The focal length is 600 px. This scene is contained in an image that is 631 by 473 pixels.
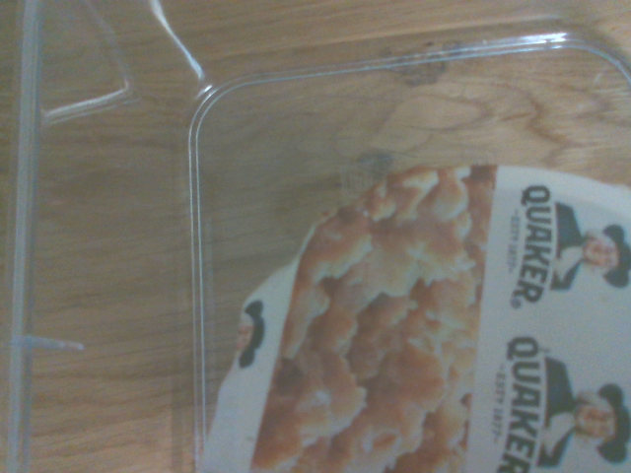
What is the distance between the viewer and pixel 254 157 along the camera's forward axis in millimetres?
203

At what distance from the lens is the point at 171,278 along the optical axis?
196 mm

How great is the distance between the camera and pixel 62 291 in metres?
0.197

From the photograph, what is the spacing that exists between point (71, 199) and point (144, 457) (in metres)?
0.088

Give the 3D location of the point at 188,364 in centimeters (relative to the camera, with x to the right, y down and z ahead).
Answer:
(-4.0, 4.2, 18.9)

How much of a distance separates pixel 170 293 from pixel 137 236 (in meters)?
0.022

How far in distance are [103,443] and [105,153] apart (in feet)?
0.312

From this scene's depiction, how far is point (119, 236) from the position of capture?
20.0 cm

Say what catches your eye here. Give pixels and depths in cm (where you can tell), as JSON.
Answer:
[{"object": "wooden table", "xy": [89, 245], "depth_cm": 20.0}, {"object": "cup", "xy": [414, 336]}]

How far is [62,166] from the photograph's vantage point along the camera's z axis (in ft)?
0.680

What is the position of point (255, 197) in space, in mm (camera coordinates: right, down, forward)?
(-20, -11, 200)

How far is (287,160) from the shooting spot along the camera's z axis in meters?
0.202

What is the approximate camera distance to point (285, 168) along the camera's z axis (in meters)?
0.202

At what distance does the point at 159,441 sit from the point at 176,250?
0.196ft

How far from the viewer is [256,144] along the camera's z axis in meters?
0.204
